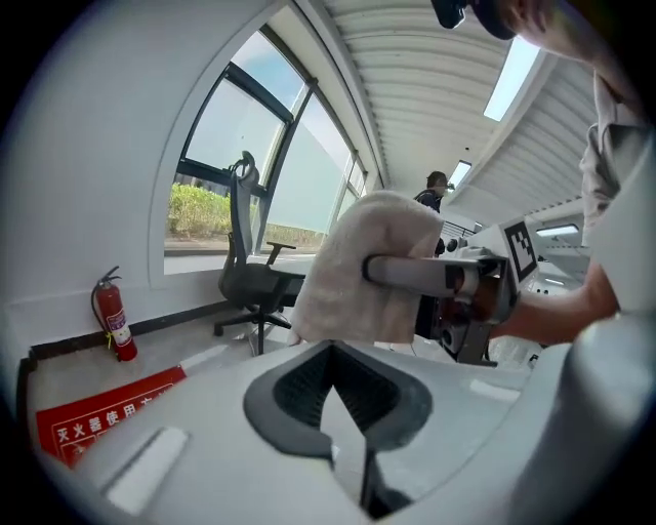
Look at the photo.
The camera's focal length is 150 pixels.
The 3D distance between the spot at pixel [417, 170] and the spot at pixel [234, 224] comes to 388.6 cm.
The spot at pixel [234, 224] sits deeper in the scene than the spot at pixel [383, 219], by 51.6 cm.
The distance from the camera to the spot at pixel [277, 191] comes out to 158.9 cm.
